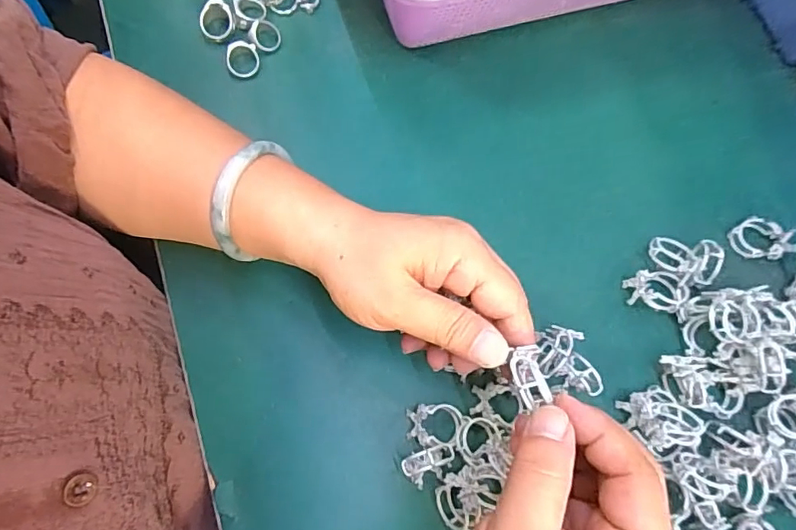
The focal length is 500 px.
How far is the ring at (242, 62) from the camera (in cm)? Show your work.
Edge pixels: (242, 39), (242, 79)
Actual size ~ 2.9 cm
Apparent size = 79 - 39 = 40 px
Distance = focal length * actual size / apparent size = 500 * 2.9 / 40 = 36.2 cm
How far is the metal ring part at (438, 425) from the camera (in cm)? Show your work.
Edge pixels: (407, 417), (463, 417)
Actual size ~ 3.2 cm
Apparent size = 463 - 407 = 56 px
Distance = focal length * actual size / apparent size = 500 * 3.2 / 56 = 28.6 cm
